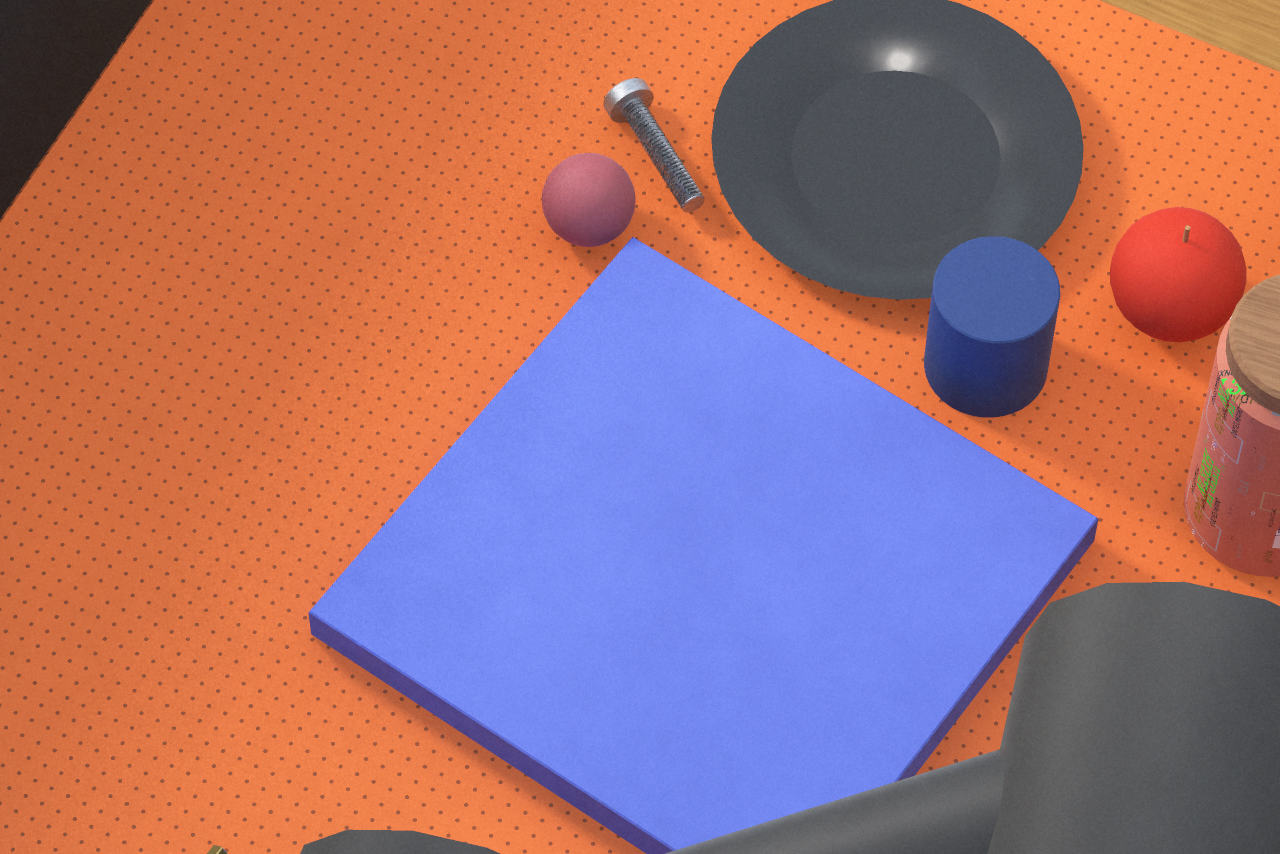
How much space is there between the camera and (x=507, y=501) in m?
1.902

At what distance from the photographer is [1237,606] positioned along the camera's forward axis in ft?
4.183

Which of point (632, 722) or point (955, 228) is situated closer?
point (632, 722)

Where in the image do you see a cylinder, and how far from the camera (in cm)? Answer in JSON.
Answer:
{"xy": [991, 326], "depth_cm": 190.0}

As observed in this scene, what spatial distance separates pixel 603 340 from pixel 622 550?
0.108 meters

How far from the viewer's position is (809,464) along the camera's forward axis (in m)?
1.913

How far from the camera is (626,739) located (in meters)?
1.843

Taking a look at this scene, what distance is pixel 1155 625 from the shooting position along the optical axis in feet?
4.181

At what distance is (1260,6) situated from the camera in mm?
2935

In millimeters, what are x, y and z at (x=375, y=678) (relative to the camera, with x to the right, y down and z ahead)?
(-114, 109, 1881)

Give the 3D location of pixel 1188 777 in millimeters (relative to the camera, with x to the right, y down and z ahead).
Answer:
(157, 100, 1246)

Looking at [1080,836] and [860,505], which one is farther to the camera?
[860,505]

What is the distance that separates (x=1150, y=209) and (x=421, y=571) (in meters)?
0.389

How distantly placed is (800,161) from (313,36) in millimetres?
240

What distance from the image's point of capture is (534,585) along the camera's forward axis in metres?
1.881

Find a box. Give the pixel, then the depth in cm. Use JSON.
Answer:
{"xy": [701, 568], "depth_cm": 188.6}

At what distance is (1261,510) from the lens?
185.7 cm

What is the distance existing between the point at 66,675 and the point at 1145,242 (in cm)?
51.3

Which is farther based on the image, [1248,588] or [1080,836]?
[1248,588]
